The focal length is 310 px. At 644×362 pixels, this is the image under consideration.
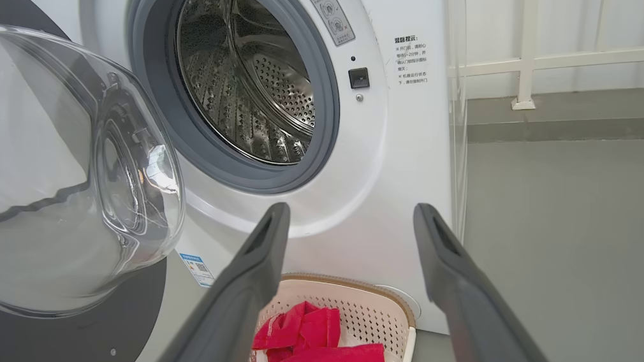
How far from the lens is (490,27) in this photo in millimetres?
1124

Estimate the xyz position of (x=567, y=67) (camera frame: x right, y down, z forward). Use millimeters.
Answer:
(859, -400, 1042)

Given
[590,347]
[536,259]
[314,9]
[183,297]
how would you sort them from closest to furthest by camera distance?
[314,9], [590,347], [536,259], [183,297]

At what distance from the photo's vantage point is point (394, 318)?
49.0 centimetres

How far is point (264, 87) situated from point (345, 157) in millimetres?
493

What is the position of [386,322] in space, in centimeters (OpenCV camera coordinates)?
(10.5, 23.7, 51.3)

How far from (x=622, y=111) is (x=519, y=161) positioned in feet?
1.229

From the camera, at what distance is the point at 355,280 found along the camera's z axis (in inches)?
21.07

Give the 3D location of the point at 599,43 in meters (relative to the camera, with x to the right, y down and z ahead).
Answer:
(0.918, -0.458, 0.967)

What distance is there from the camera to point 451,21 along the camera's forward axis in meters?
0.311

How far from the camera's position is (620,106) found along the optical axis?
3.212 feet

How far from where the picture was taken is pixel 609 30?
38.18 inches

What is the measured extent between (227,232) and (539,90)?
1.286 metres

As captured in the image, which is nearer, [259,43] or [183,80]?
[183,80]

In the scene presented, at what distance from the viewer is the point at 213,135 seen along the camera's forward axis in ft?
1.999

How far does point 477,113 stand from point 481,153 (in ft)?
0.642

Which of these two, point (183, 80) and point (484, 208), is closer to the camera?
point (183, 80)

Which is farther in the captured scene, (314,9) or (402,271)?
(402,271)

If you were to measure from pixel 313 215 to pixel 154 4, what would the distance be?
37.1 centimetres

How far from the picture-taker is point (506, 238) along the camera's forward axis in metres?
0.717

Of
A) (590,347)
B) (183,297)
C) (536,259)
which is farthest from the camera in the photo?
(183,297)

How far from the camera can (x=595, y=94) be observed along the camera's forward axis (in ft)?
3.602

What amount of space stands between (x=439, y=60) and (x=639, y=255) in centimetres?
65.4
